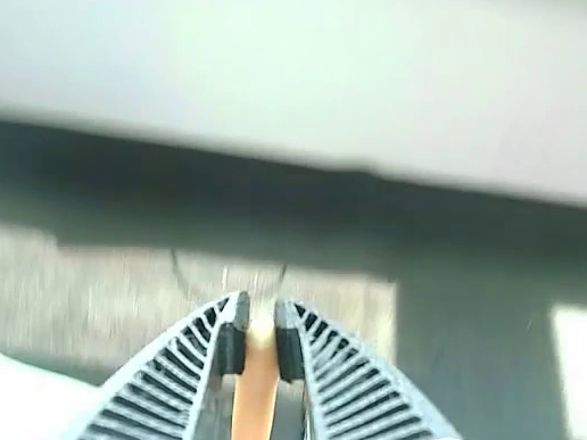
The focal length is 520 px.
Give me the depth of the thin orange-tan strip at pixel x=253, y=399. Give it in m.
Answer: about 0.137 m
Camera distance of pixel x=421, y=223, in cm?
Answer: about 50.7 cm
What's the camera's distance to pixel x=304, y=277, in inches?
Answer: about 17.8 in
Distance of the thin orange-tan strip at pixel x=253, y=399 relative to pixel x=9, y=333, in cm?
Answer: about 32.6 cm
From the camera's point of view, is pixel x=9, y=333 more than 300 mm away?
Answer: yep
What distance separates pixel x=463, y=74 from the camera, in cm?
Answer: about 42.1 cm
